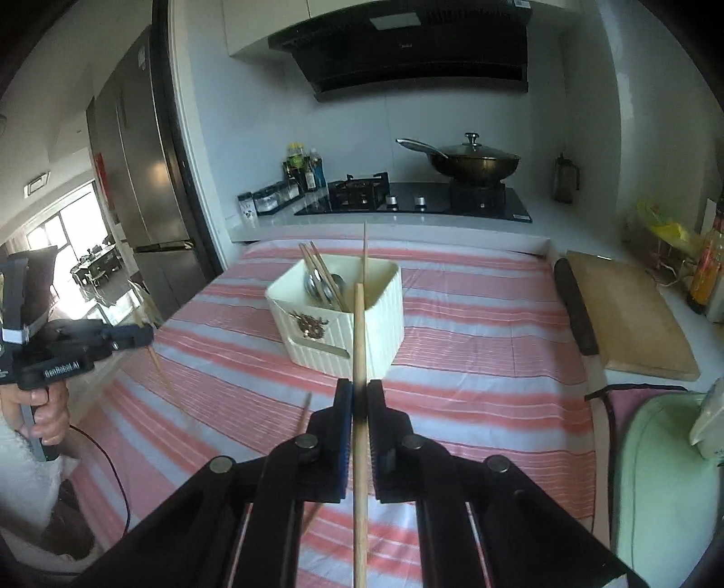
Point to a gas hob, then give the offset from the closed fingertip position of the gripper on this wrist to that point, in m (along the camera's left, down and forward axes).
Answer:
(420, 199), offset (-0.184, -0.369, 0.629)

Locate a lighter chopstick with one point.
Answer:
[359, 343]

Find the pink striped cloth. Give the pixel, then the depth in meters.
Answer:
[475,353], 0.380 meters

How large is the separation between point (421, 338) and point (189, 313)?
0.54m

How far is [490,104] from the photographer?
79.2 cm

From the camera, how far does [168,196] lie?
85.9 centimetres

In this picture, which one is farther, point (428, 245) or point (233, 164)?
point (233, 164)

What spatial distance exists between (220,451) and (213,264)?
0.85 m

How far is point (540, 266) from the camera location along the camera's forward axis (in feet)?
1.75

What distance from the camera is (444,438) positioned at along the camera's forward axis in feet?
0.95

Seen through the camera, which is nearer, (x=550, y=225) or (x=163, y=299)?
(x=550, y=225)

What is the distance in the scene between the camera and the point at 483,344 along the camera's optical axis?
15.38 inches

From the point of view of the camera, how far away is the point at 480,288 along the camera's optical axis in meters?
0.51

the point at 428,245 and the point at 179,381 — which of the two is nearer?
the point at 179,381

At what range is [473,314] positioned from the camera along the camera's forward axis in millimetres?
452

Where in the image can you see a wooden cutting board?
[629,311]

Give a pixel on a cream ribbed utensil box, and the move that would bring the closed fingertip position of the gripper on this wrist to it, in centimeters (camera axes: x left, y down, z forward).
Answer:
[340, 316], offset (2.1, -3.2, 17.6)

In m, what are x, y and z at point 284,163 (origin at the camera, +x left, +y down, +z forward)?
(0.342, -0.695, 1.131)

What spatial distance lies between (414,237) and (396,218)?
0.305 ft

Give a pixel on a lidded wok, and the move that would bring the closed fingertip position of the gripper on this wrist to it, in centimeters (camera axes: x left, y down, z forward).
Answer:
(475, 161), offset (-33.9, -47.2, 53.5)

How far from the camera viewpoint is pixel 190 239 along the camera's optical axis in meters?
0.95

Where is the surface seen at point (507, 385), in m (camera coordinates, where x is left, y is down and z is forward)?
(-0.199, 0.097, 0.324)

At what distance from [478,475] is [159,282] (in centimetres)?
173.5
